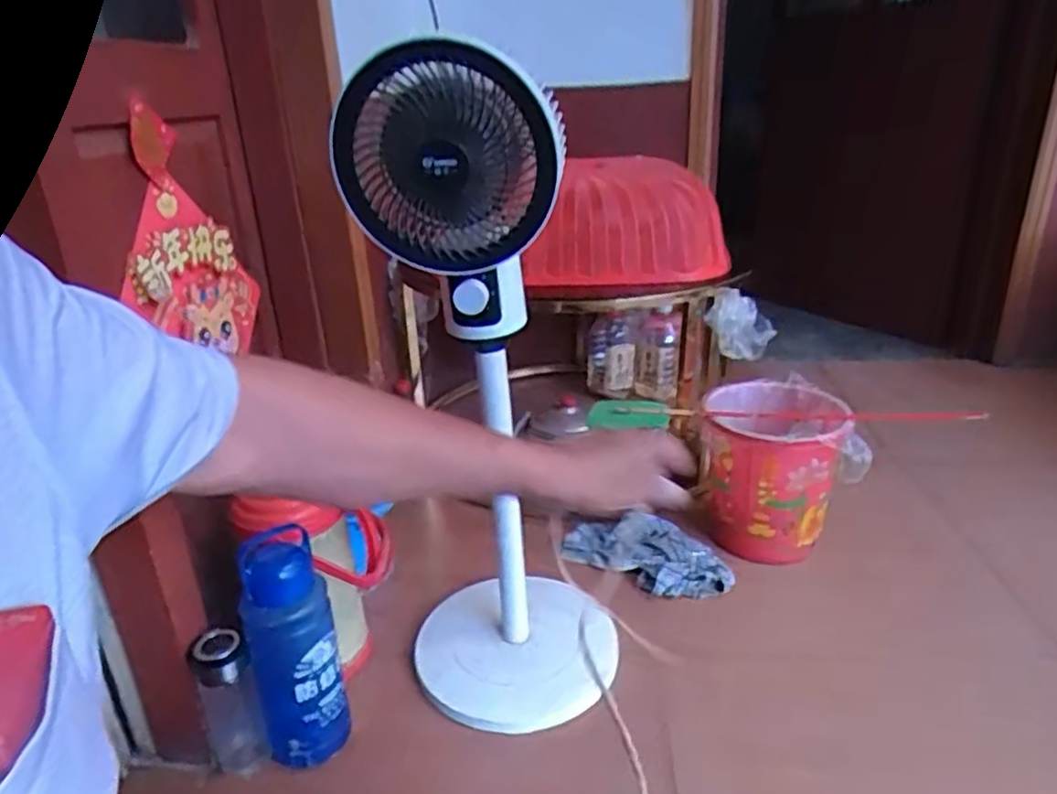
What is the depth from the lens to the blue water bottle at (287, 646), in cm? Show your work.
Edge pixels: (269, 530), (316, 765)
Real size across the view: about 29.9 cm
Apparent size = sqrt((316 - 269)^2 + (765 - 530)^2) = 240 px
Focal length: about 710 px
Depth = focal length * real size / apparent size = 710 * 29.9 / 240 = 88.5 cm
